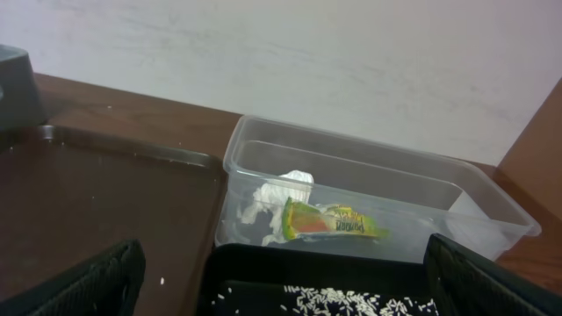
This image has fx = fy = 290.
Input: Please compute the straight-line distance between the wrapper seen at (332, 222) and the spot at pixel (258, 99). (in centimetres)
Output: I get 37.8 cm.
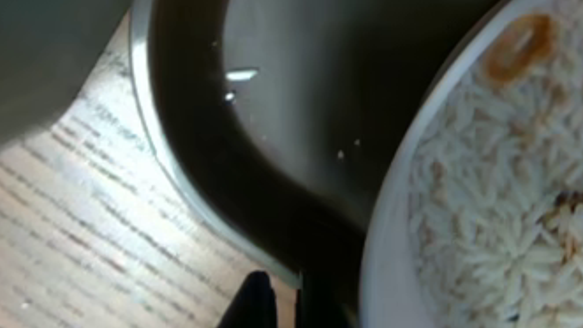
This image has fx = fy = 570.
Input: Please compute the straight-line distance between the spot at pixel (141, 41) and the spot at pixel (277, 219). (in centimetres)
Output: I get 4.7 cm.
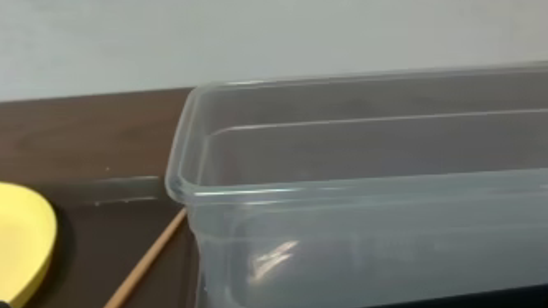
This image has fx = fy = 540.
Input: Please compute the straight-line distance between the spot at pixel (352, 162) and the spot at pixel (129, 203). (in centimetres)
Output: I get 17.6 cm.
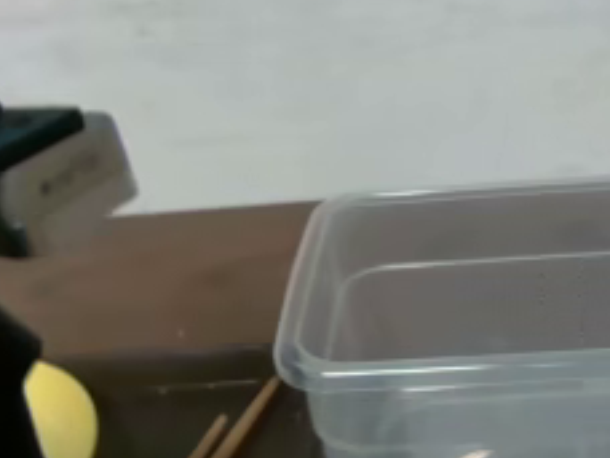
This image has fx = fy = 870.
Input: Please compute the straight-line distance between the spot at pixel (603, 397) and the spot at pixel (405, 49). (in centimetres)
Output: I get 36.3 cm.
